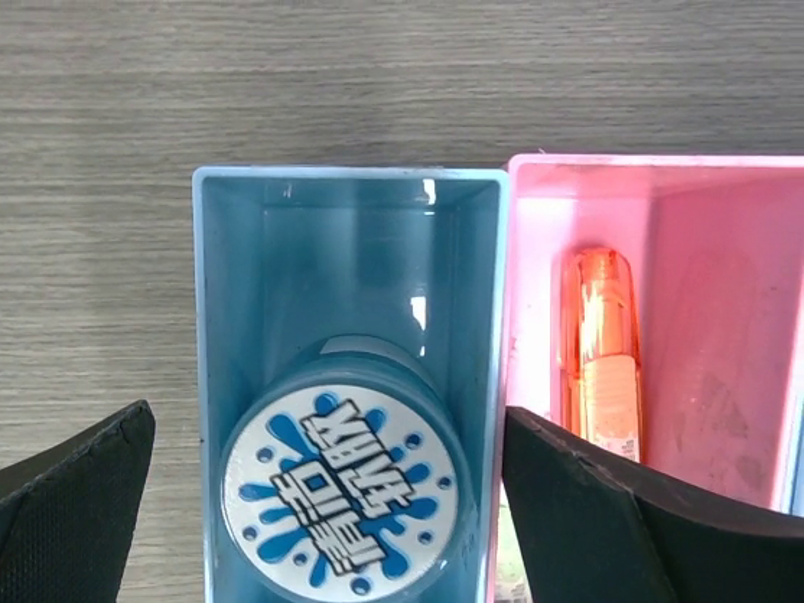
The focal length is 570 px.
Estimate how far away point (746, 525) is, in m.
0.072
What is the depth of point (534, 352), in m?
0.211
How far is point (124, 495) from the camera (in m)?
0.129
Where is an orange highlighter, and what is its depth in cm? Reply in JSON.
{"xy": [601, 362], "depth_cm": 19.5}
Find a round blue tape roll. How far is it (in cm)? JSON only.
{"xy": [345, 498], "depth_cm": 13.8}
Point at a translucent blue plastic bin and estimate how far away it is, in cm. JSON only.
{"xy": [227, 362], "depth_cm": 15.3}
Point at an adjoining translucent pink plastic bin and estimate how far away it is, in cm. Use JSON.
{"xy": [732, 289], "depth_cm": 16.0}
